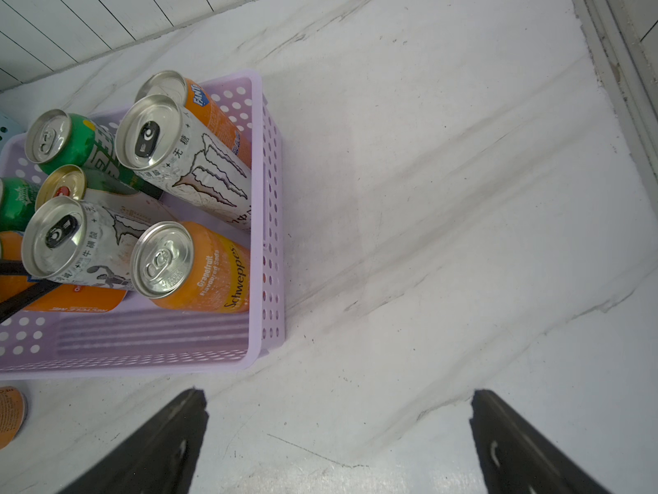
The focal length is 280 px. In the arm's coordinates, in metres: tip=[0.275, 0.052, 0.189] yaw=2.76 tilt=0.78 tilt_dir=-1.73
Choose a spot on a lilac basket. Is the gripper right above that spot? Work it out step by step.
Lilac basket: at (141, 338)
Where the gripper would land: (380, 361)
Gap right in the image ≈ -0.275 m
Gap up in the image ≈ 0.017 m
Image right, in the arm's axes = (cos(yaw), sin(yaw)) = (cos(2.76), sin(2.76)) = (-0.928, 0.372)
Image up, in the arm's axes = (-sin(yaw), cos(yaw)) = (-0.372, -0.928)
Move = gap right · image right + gap up · image up = -0.275 · (-0.928, 0.372) + 0.017 · (-0.372, -0.928) = (0.249, -0.118) m
Goal = tip + move = (0.275, 0.052) + (0.249, -0.118) = (0.524, -0.066) m
Length of the move = √(0.249² + (-0.118)²) = 0.276 m
Lined up (within 0.02 m)? 0.276 ≥ 0.02, so no
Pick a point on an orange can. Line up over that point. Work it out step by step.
Orange can: at (188, 266)
Where the gripper would land: (380, 361)
Gap right in the image ≈ -0.124 m
Gap up in the image ≈ 0.064 m
Image right, in the arm's axes = (cos(yaw), sin(yaw)) = (cos(2.76), sin(2.76)) = (-0.928, 0.372)
Image up, in the arm's axes = (-sin(yaw), cos(yaw)) = (-0.372, -0.928)
Move = gap right · image right + gap up · image up = -0.124 · (-0.928, 0.372) + 0.064 · (-0.372, -0.928) = (0.091, -0.106) m
Goal = tip + move = (0.275, 0.052) + (0.091, -0.106) = (0.366, -0.054) m
Length of the move = √(0.091² + (-0.106)²) = 0.140 m
Lined up to begin with (within 0.02 m)? 0.140 ≥ 0.02, so no
